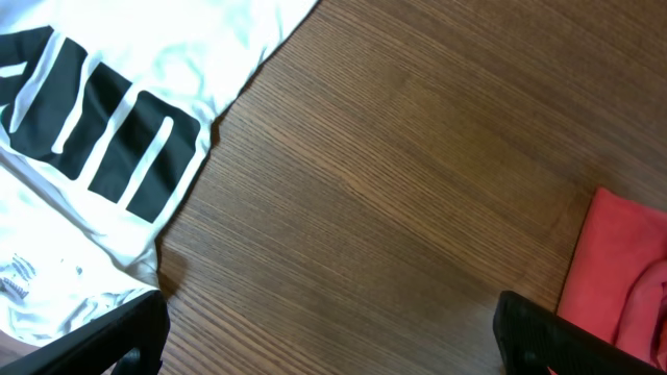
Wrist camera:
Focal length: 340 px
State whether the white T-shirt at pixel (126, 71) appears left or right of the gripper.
left
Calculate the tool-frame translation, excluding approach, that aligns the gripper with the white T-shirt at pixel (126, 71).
left 13.8 centimetres; up 4.4 centimetres
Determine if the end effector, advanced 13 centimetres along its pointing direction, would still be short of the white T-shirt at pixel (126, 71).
yes
